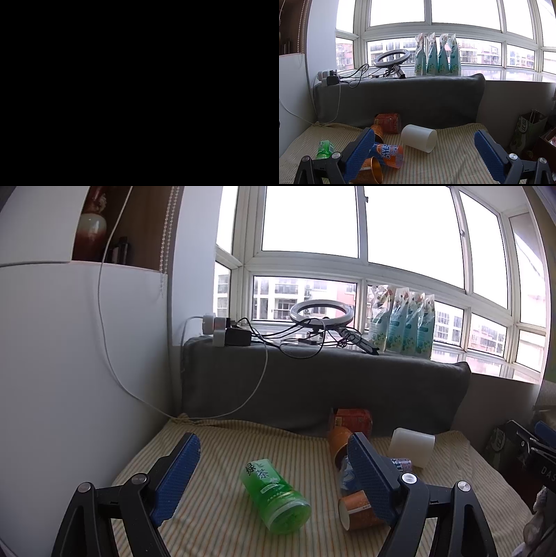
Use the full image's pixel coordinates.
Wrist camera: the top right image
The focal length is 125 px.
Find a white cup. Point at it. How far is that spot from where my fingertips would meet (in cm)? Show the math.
Where the fingertips would meet: at (424, 129), depth ≈ 12.9 cm
White cup: at (419, 138), depth ≈ 33.9 cm
Forward = object depth - fingertip depth = 33.9 - 12.9 = 21.0 cm
Right of the fingertips ≈ -1.3 cm
Down from the fingertips ≈ 8.6 cm
Total distance = sqrt(forward^2 + right^2 + down^2) = sqrt(21.0^2 + (-1.3)^2 + 8.6^2) = 22.7 cm
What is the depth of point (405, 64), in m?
1.149
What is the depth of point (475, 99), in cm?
49.7
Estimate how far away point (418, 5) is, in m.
1.036
